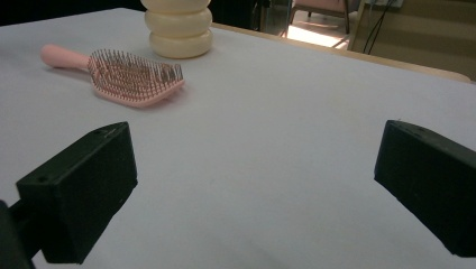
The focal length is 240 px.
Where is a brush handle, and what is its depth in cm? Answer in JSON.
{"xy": [58, 57], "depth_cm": 32.7}
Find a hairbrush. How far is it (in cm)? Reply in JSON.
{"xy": [134, 81], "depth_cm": 28.2}
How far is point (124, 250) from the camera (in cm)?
14.1
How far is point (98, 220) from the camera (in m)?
0.069
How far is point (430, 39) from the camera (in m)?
1.149
